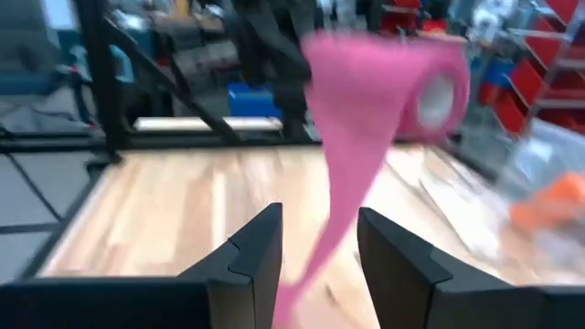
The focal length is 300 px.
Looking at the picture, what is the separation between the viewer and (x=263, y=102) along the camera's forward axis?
1985mm

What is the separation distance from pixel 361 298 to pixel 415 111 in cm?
26.8

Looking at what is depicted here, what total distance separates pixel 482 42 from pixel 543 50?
1.840 feet

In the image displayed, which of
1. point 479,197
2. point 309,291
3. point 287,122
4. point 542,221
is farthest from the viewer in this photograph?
point 287,122

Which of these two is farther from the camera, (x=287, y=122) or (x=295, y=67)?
(x=287, y=122)

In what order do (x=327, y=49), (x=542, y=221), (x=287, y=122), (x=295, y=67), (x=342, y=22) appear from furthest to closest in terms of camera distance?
(x=287, y=122) > (x=542, y=221) > (x=342, y=22) > (x=295, y=67) > (x=327, y=49)

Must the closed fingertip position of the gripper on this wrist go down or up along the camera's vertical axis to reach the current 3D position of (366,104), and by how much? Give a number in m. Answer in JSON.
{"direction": "up", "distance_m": 0.046}

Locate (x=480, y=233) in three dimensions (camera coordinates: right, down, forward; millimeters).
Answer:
(281, 103, 445)

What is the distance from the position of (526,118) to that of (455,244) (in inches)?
109.16

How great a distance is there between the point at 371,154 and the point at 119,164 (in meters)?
0.533

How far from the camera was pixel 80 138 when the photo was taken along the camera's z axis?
1.867 feet

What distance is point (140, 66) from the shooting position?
51.8 centimetres

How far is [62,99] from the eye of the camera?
230.0 centimetres

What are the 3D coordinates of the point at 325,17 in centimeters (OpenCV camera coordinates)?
(2.8, -13.0, 26.0)

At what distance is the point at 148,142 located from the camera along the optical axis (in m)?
0.588

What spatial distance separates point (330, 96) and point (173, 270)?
0.952ft

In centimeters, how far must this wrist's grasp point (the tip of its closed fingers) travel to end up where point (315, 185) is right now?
41.8

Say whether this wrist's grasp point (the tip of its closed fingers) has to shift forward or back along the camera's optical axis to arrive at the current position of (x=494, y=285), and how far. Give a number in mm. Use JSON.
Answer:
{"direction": "back", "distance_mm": 52}

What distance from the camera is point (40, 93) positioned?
2.074 meters

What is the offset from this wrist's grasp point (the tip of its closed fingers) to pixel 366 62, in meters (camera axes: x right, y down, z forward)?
(0.023, -0.065, 0.026)

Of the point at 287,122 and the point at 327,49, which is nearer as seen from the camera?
the point at 327,49

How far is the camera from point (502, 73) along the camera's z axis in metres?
2.722

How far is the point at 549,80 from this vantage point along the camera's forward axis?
2.369m

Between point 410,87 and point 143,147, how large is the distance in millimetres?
583

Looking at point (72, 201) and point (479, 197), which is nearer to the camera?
point (72, 201)

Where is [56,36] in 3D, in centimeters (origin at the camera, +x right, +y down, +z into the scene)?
(-152.7, -83.1, 188.2)

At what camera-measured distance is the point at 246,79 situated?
244 mm
